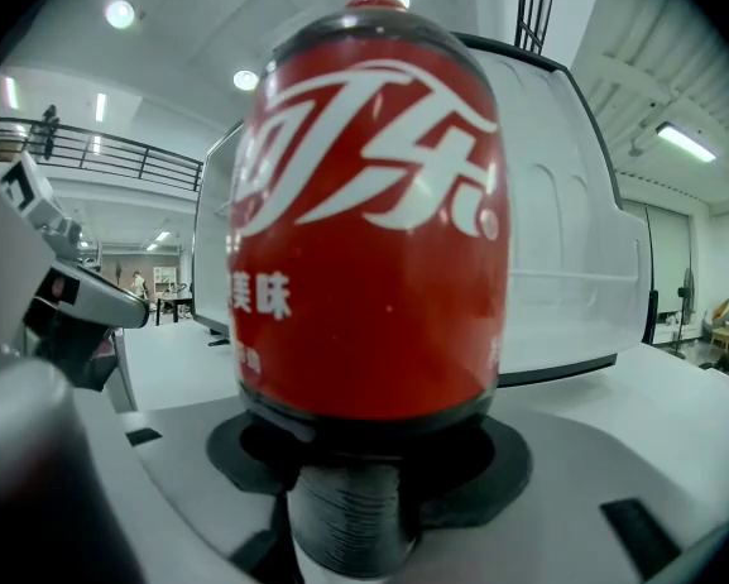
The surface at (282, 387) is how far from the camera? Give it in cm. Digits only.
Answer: 6.4
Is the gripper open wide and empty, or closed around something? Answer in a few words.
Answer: Closed around something
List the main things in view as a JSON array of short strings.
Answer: ["bottle with a red label", "black gripper fingers", "robot arm", "white open appliance-like shell", "white table", "balcony railing", "ceiling lights"]
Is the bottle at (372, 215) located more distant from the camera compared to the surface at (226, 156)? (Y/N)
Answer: N
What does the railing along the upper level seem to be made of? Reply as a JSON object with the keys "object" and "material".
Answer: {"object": "railing", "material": "metal"}
